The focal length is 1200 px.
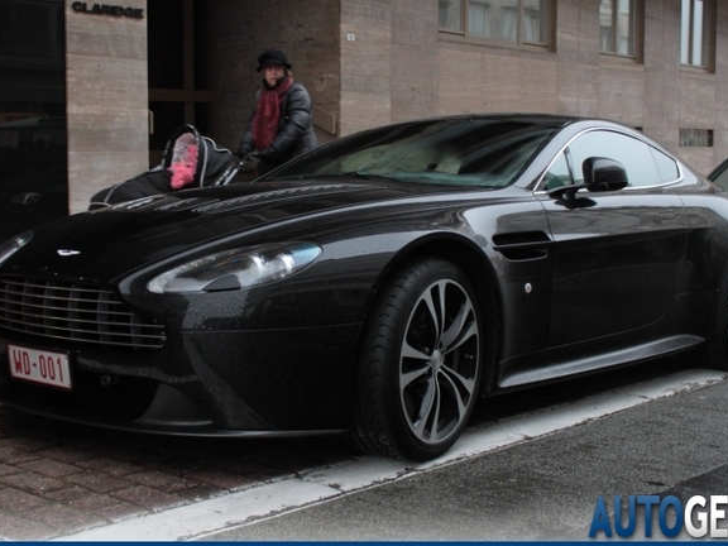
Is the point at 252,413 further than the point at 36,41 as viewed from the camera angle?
No

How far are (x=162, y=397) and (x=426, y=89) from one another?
11.1m

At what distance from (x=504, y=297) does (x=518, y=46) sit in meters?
12.4

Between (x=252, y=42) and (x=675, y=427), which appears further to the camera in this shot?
(x=252, y=42)

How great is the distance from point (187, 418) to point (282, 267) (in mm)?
628

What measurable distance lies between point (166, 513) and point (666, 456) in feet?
6.78

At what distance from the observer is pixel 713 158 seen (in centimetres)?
2203

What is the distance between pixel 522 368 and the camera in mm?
5157

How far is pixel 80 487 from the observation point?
4.23 metres

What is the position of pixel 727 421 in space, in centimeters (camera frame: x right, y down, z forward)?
(168, 69, 552)

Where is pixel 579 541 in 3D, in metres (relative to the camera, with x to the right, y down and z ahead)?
(0.67, 0.84, 3.74)

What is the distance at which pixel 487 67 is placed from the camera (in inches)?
631

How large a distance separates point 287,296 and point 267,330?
140 mm

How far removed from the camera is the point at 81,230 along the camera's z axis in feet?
15.8

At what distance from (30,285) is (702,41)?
19491 millimetres

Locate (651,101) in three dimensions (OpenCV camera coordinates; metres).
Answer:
(4.80, -2.86, 19.97)

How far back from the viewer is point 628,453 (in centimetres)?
487

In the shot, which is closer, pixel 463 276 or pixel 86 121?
pixel 463 276

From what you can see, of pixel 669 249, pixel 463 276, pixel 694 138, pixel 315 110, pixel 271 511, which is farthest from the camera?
pixel 694 138

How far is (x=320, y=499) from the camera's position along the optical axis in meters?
4.16

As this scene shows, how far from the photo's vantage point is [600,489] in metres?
4.33

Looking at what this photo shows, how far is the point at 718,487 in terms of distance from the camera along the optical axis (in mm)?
4389

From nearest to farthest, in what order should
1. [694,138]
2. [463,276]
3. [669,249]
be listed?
[463,276], [669,249], [694,138]
